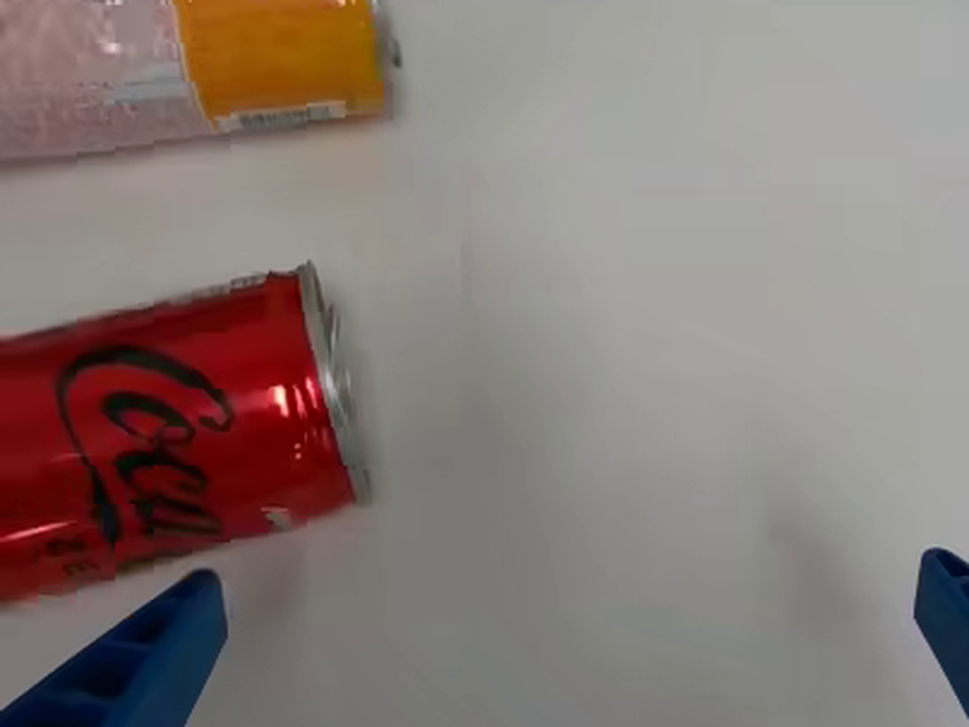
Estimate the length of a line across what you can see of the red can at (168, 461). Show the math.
Real size ≈ 4.7 cm
Endpoints: (131, 310), (191, 550)
Size in pixels = √((191 - 131)² + (550 - 310)²) = 247 px
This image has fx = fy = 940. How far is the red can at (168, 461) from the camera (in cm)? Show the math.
Distance from the camera = focal length × real size / size in pixels = 940 × 4.7 / 247 = 17.9 cm
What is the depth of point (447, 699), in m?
0.20
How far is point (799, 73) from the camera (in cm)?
27.2
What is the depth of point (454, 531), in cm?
21.3
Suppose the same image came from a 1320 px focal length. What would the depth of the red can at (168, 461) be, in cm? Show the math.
Distance from the camera = focal length × real size / size in pixels = 1320 × 4.7 / 247 = 25.1 cm
